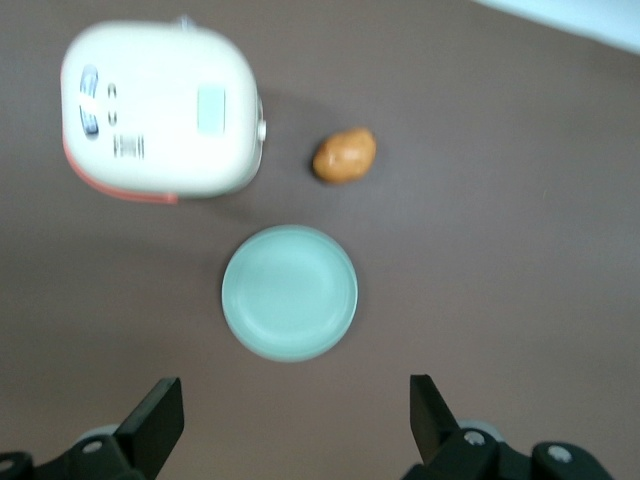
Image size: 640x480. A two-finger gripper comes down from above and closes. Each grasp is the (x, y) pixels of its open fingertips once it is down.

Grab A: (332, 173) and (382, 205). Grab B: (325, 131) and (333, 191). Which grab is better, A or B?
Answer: B

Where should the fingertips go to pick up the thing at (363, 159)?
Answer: [[334, 128], [353, 187]]

